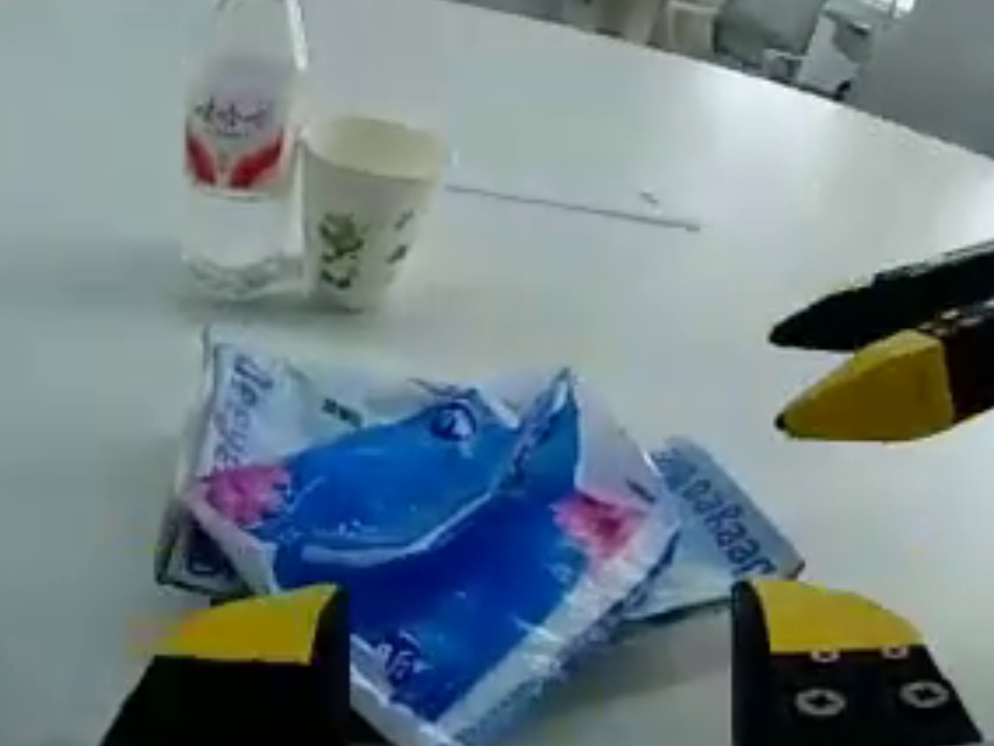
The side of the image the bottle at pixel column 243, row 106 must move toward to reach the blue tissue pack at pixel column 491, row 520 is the right.
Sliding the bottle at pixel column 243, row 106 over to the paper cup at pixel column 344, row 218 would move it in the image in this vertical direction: down.
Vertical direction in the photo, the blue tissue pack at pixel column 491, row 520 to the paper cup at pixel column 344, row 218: up.
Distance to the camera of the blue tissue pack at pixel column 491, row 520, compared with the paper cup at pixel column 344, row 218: closer.
